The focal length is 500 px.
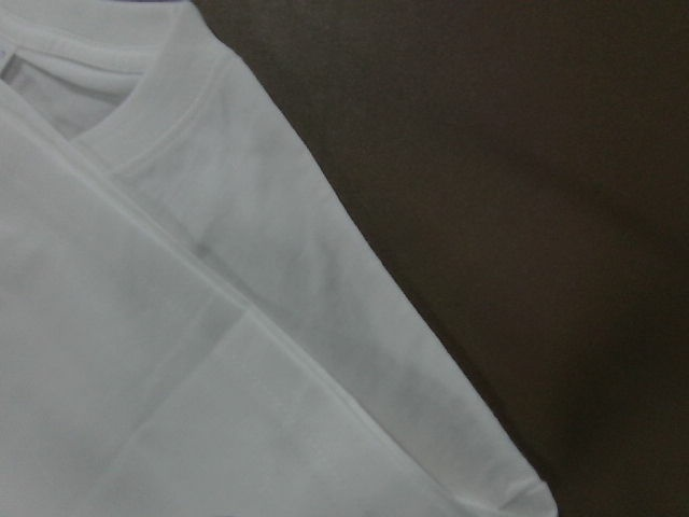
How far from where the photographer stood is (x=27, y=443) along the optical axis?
19.6 centimetres

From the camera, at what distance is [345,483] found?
165 mm

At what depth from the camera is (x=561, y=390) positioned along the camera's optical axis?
15.4 centimetres

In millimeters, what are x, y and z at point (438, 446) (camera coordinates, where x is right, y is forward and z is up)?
(30, 159, -61)

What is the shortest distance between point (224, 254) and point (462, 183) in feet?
0.286

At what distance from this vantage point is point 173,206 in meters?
0.187

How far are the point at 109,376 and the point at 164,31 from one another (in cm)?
13.3

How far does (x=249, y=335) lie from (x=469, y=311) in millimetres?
76

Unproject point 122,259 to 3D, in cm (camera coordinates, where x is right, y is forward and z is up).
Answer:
(-8.6, 19.1, -0.1)

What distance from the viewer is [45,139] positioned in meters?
0.197

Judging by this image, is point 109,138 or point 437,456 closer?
point 437,456

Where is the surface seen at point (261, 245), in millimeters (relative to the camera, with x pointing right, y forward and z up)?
(-30, 177, 4)

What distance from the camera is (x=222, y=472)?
175 millimetres

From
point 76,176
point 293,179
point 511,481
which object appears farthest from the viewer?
point 76,176

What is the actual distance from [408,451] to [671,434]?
0.256 ft

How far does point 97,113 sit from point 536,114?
0.162 m

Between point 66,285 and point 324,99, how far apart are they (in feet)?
0.407

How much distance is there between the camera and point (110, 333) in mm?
190

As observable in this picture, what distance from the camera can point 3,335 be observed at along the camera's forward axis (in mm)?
201

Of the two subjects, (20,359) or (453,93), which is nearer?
(453,93)

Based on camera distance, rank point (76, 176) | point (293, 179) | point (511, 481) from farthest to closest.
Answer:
point (76, 176) → point (293, 179) → point (511, 481)

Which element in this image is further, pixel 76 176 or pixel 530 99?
pixel 76 176

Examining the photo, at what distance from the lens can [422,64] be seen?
16.8 cm
